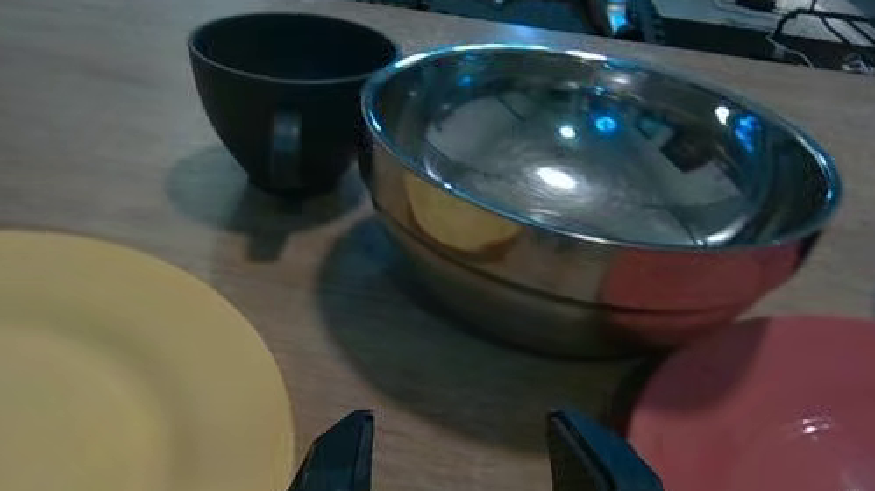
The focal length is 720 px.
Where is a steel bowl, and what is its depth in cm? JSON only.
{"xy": [595, 174], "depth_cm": 31.4}
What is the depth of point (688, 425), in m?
0.22
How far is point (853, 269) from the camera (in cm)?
32.6
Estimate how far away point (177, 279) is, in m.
0.25
